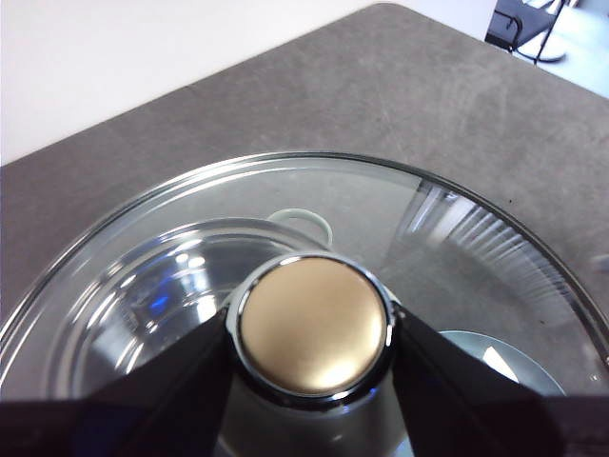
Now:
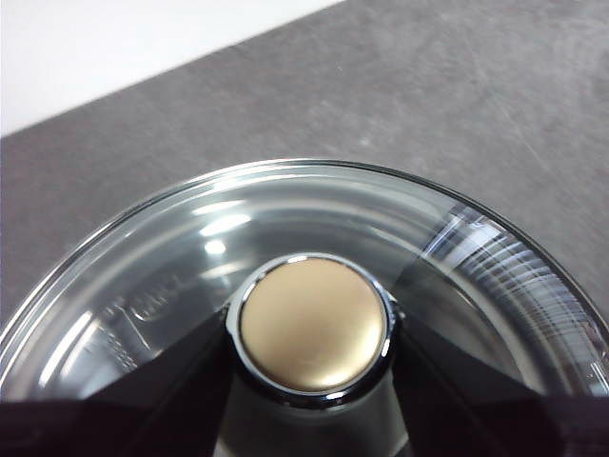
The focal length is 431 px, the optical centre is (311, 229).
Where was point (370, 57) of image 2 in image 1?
[300, 97]
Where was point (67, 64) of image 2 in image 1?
[51, 108]
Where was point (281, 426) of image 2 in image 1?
moved
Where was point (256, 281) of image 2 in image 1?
moved
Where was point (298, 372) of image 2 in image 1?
moved
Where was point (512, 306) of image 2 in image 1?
hidden
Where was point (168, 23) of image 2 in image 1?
[134, 71]
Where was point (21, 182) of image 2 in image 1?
[19, 206]
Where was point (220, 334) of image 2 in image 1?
on the gripper
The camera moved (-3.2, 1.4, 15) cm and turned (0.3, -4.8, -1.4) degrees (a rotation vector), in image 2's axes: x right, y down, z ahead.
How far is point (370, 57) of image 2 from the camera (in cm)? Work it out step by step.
Match in image 1: (300, 97)
Lens distortion: small
Without the rotation = (300, 97) rotated by (-0.3, 4.8, 1.4) degrees = (339, 99)
Disparity in y = 99 − 57 = 42 px
Pixels from centre = 99 − 229 = -130 px
Depth = (focal length × move down − pixels from centre × move ahead) ÷ disparity = (431 × 1.4 − (-130) × 15) ÷ 42 = (603.4 − (-1950)) ÷ 42 = 2553.4 ÷ 42 = 60.8 cm
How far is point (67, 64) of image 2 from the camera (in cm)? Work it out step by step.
Match in image 1: (51, 108)
Lens distortion: small
Without the rotation = (51, 108) rotated by (-0.3, 4.8, 1.4) degrees = (101, 110)
Disparity in y = 110 − 64 = 46 px
Pixels from centre = 110 − 229 = -119 px
Depth = (focal length × move down − pixels from centre × move ahead) ÷ disparity = (431 × 1.4 − (-119) × 15) ÷ 46 = (603.4 − (-1785)) ÷ 46 = 2388.4 ÷ 46 = 51.9 cm
